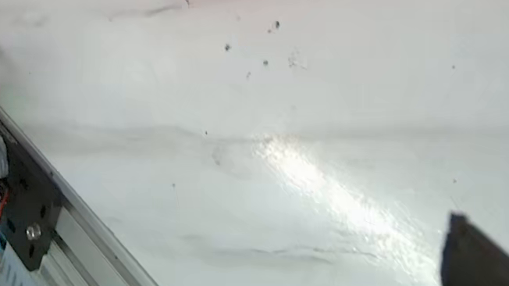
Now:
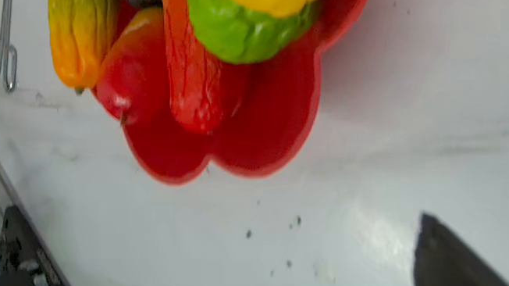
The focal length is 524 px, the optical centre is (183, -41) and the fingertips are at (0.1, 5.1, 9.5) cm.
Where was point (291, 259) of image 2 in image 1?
[268, 58]
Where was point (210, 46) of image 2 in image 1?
out of view
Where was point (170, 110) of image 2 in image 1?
out of view
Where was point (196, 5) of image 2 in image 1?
out of view
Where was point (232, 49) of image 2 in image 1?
out of view
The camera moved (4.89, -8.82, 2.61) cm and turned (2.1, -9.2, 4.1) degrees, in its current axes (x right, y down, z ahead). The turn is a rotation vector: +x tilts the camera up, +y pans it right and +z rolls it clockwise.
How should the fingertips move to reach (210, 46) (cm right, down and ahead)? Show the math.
Match in image 1: out of view, so can't triangulate
Depth ~ 25.5 cm
Right of the camera ~ 1.3 cm
Down from the camera ~ 4.0 cm
From the fingertips = (right, down, depth) - fingertips = (1.3, 4.0, 25.5) - (0.1, 5.1, 9.5) = (1.2, -1.1, 16.0) cm
Would closing now pinch that exact spot? no
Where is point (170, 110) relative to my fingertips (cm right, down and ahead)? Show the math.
Match in image 1: out of view, so can't triangulate
Depth ~ 30.3 cm
Right of the camera ~ -0.8 cm
Down from the camera ~ 8.2 cm
From the fingertips = (right, down, depth) - fingertips = (-0.8, 8.2, 30.3) - (0.1, 5.1, 9.5) = (-0.9, 3.1, 20.8) cm
Would closing now pinch that exact spot? no
